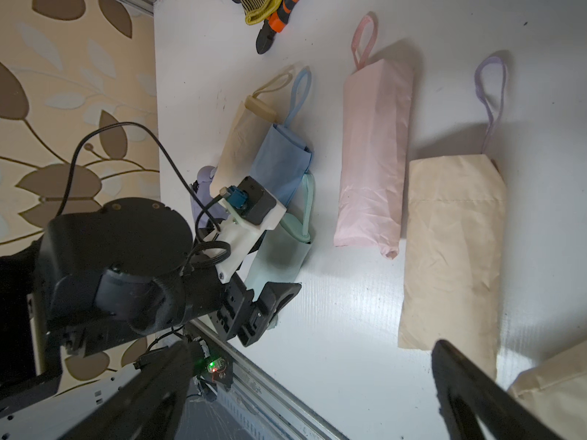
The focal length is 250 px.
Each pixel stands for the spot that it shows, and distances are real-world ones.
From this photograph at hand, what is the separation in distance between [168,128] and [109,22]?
290mm

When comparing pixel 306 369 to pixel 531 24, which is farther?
pixel 306 369

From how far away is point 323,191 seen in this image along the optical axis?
0.31 meters

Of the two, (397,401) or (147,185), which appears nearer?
(397,401)

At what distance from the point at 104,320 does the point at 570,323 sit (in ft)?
1.14

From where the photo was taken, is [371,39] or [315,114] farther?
[315,114]

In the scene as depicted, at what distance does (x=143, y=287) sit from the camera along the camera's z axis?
0.607 feet

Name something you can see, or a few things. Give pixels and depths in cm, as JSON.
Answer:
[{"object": "beige sleeve", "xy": [454, 248], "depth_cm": 18.8}]

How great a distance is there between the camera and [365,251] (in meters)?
0.28

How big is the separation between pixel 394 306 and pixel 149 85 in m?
0.80

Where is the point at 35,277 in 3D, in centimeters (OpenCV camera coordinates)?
(-17.8, 3.7, 18.4)

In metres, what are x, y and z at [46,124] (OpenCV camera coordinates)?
(-0.542, -0.198, 0.579)

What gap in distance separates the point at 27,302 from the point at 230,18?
0.44 metres

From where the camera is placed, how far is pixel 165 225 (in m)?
0.20

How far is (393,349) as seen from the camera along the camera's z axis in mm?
268

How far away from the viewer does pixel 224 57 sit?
1.426 feet

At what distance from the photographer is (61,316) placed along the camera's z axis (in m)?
0.17

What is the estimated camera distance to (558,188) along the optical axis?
0.17 m
